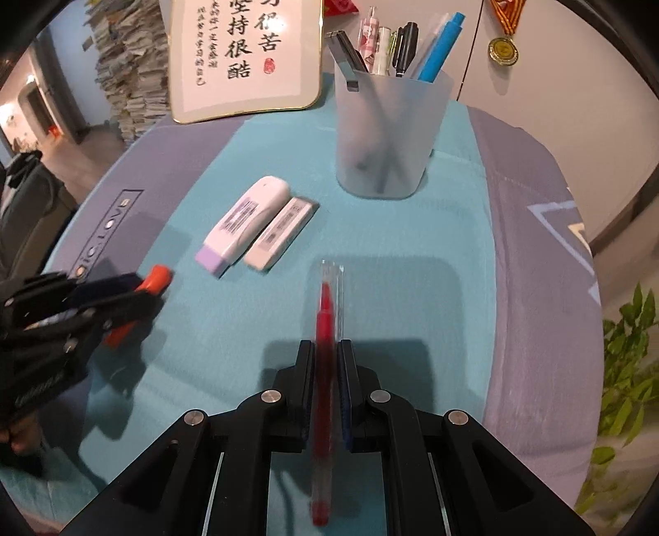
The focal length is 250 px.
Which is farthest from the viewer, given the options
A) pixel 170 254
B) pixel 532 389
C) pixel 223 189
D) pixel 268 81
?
pixel 268 81

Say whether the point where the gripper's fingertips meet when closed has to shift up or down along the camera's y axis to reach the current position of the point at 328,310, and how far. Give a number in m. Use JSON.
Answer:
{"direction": "up", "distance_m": 0.021}

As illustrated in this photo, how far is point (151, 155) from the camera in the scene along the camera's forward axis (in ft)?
0.71

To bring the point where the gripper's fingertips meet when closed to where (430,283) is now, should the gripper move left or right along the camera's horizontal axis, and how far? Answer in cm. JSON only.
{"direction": "right", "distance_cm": 6.3}

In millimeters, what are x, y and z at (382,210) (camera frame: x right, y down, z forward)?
(39, -50, 173)

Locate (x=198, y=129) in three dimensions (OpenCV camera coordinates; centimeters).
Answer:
(-15.2, -17.8, 23.1)

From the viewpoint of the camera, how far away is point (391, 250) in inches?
6.26

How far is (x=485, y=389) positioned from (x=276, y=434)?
12.2 cm

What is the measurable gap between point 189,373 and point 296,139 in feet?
0.70

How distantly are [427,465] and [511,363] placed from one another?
120 millimetres

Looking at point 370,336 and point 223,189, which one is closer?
point 370,336

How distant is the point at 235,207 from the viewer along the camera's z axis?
0.15 metres

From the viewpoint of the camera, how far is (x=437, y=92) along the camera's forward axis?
0.10 meters

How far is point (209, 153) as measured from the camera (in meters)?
0.21

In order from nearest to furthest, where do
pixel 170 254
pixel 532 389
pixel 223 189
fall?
pixel 532 389
pixel 170 254
pixel 223 189

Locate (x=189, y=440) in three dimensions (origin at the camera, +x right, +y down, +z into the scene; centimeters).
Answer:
(-3.9, 4.5, 5.3)

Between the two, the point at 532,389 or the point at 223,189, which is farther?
the point at 223,189

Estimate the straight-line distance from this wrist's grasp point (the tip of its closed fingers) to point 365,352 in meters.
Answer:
0.02

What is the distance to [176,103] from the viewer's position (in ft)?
0.71

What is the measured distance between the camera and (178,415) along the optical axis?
0.11 meters

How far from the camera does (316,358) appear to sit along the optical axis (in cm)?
12.1

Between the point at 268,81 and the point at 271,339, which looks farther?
the point at 268,81

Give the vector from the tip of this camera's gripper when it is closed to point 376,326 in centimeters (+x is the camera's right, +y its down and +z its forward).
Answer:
(2.6, -1.2, 0.8)

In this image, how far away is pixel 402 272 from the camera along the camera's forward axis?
0.499ft

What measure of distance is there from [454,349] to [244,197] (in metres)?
0.16

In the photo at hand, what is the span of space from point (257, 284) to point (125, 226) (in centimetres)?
15.3

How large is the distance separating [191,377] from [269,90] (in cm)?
28.4
